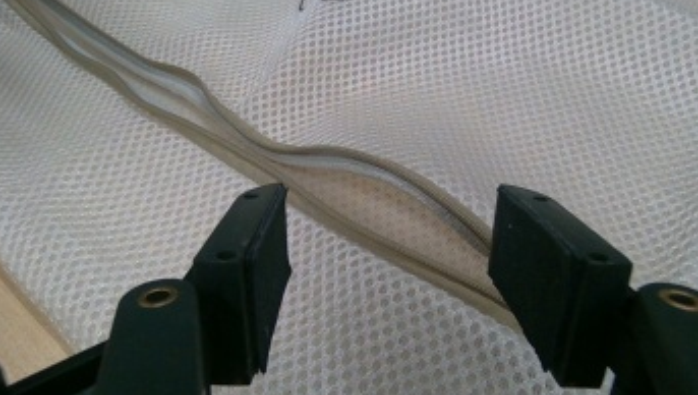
**Please report how much more distance separates the camera from point (287,7) than from point (501,100). In meters, please. A rough figure will do. Number only.**
0.05

**Which is closer: point (17,336), point (275,62)?**
point (17,336)

**Depth of point (656,29) from the viewer? In meters, please. A rough figure will do. Number only.**
0.19

**Depth estimate for point (94,106), please. In meters, please. A rough figure will do. Number only.**
0.20

**Range to point (37,88)? In meters, please. A rough figure will do. Number only.**
0.20

**How far would I have to move to get from point (656,29) to point (501,100) in a straight line? In meters, please. A rough figure will do. Number only.**
0.07

